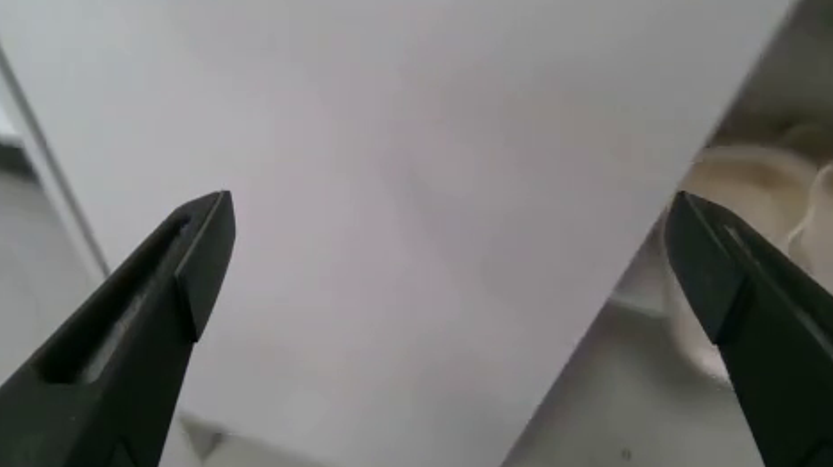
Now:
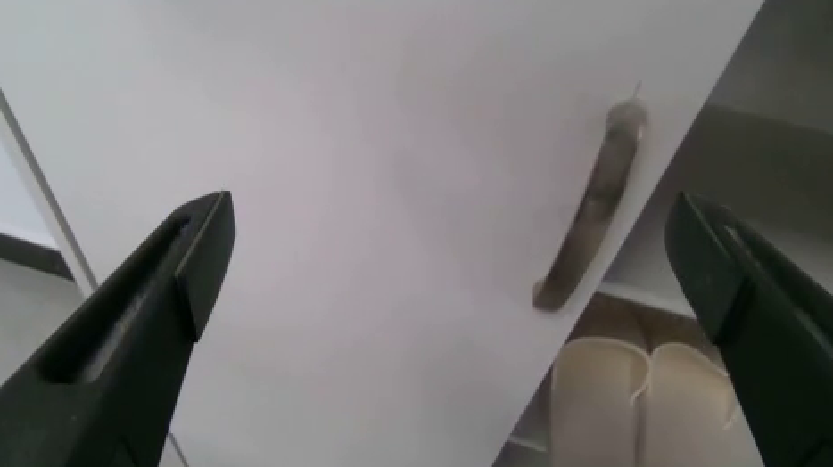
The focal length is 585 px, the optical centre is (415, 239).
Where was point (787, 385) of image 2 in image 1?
on the gripper
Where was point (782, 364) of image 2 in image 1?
on the gripper
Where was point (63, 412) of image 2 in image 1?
on the gripper
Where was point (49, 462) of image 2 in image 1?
on the gripper
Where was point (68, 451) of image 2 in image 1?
on the gripper
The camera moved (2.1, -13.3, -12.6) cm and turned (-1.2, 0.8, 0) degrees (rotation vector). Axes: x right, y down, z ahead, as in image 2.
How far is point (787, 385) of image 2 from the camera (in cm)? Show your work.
Same point in image 1: it moves with the camera, so can't triangulate
Depth by eye ~ 8.6 cm
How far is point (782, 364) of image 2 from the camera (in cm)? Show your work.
Same point in image 1: it moves with the camera, so can't triangulate
Depth by eye ~ 8.7 cm
